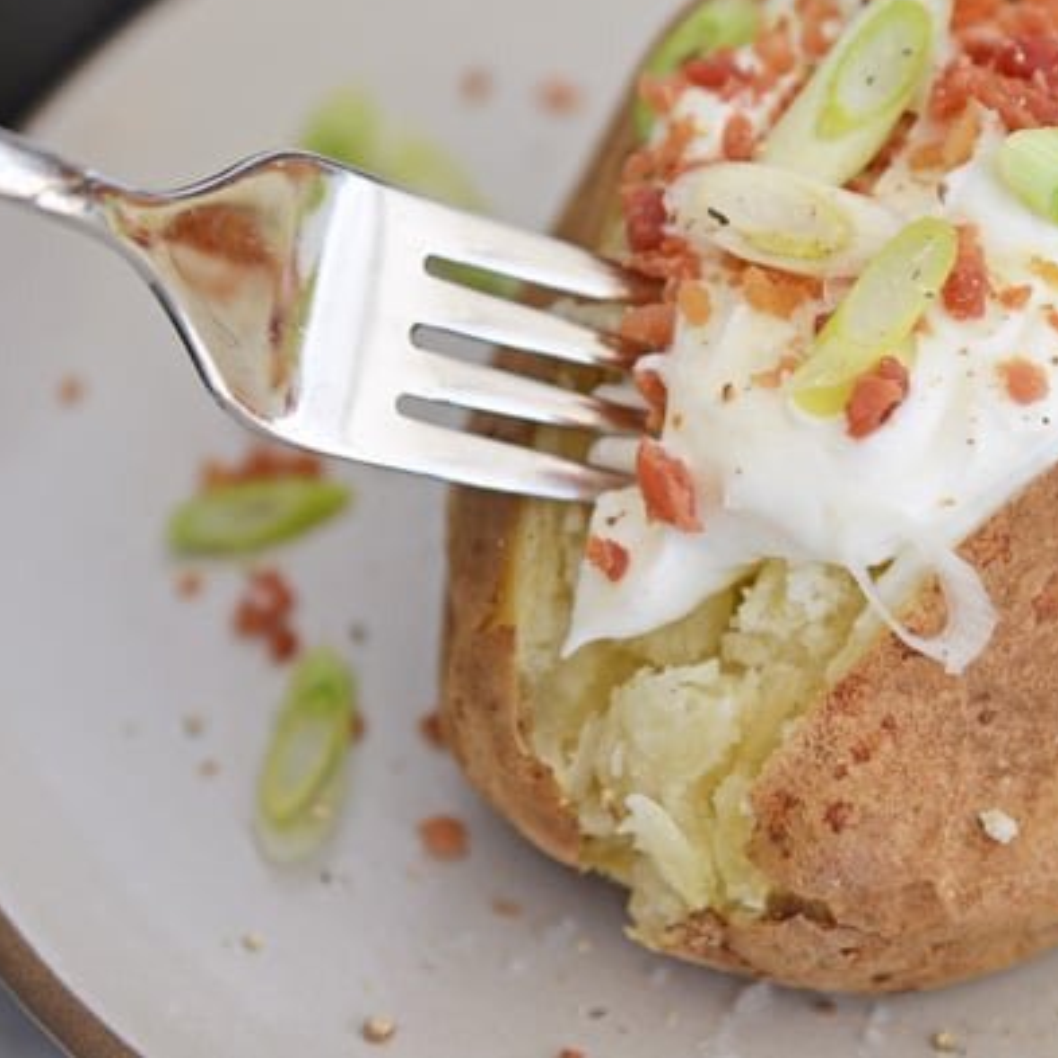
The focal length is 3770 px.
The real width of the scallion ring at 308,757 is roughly 0.8 cm.
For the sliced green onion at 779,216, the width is 0.8 cm.
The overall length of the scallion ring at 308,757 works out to 2.1 cm.
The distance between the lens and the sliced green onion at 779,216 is 32.7 cm.
